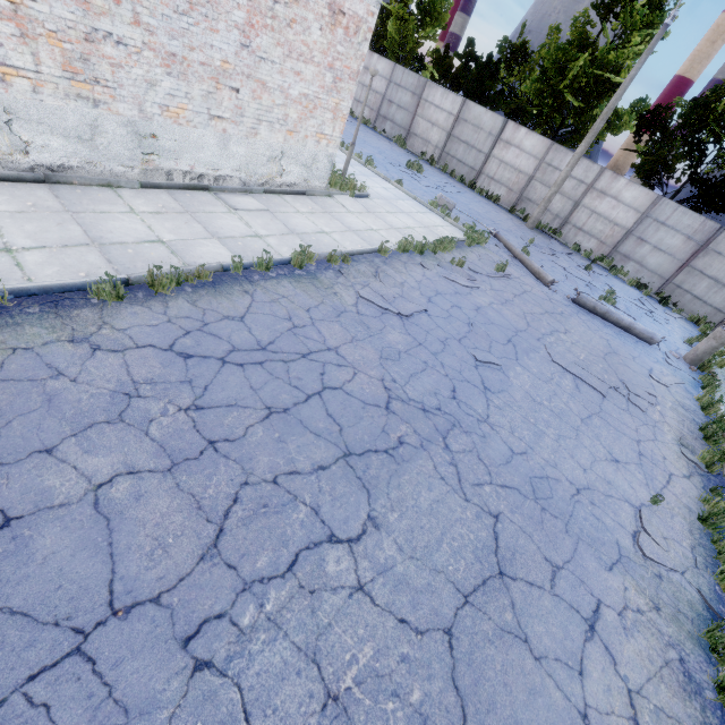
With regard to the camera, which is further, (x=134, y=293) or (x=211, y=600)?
(x=134, y=293)

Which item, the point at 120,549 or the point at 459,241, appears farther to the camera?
the point at 459,241

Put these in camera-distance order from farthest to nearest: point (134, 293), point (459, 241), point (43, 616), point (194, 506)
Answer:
point (459, 241)
point (134, 293)
point (194, 506)
point (43, 616)

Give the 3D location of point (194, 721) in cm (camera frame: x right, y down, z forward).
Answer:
(-113, 241, 244)

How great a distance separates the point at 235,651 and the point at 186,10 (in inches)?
362

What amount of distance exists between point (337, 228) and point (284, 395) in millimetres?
6300

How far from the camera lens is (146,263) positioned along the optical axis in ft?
18.8

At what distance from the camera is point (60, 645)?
247 cm

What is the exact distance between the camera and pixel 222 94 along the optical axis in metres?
7.50

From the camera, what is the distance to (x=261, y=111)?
8.27 metres

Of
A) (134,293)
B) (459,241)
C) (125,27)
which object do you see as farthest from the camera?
(459,241)

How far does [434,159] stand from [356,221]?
15.1 meters

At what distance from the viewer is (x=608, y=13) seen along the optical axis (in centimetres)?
1755

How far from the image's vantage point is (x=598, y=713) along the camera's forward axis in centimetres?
338

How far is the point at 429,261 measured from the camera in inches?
409

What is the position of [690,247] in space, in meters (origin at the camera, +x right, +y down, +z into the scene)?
(15.41, -5.40, 17.03)

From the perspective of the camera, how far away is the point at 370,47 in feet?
88.0

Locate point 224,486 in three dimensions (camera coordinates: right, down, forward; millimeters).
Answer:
(-1384, 1247, 3645)

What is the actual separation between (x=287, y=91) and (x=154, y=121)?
313 centimetres

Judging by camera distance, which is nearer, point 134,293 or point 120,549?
point 120,549

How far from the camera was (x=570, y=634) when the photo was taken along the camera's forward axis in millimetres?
3834

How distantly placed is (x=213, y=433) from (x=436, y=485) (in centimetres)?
278

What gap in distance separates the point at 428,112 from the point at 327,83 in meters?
16.7
